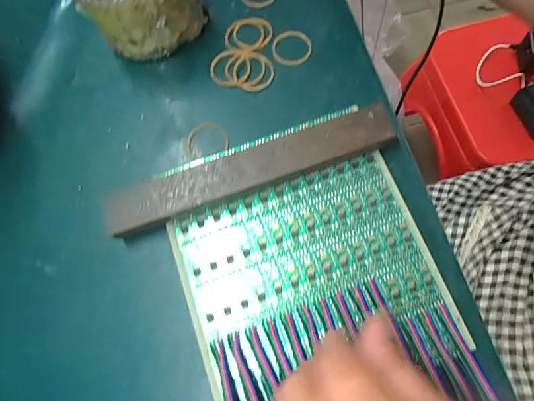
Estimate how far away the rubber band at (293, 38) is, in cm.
31.3
